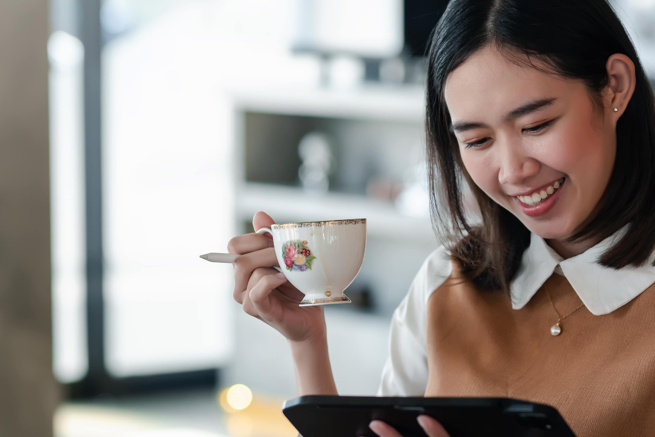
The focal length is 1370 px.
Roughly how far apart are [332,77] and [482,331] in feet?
13.6

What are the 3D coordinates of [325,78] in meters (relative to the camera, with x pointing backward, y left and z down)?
(-5.35, 0.01, -0.54)

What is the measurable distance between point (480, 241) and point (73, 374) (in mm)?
4057

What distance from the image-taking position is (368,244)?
5158 mm

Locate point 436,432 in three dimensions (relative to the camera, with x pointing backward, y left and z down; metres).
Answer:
(-1.20, -0.10, 0.19)

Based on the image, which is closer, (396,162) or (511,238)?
(511,238)

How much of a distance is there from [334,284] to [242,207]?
394 centimetres

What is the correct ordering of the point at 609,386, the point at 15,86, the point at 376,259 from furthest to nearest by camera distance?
the point at 376,259 → the point at 15,86 → the point at 609,386

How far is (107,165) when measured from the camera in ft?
18.1

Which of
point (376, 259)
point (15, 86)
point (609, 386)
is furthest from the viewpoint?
point (376, 259)

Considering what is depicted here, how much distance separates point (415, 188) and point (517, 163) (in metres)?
3.48

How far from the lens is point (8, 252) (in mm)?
3934

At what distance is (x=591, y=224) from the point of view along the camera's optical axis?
1594 millimetres

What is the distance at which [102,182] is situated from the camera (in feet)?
18.0

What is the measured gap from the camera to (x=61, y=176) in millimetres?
5432

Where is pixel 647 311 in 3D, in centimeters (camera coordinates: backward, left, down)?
(-150, -35, 10)

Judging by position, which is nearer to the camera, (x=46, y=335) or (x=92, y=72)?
(x=46, y=335)

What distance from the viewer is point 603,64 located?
1.51 metres

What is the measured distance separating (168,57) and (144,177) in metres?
0.50

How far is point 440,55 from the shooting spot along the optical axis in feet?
5.11

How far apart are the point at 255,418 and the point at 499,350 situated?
3.73 m

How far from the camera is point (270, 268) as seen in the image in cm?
155

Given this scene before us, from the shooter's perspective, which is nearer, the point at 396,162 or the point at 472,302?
the point at 472,302
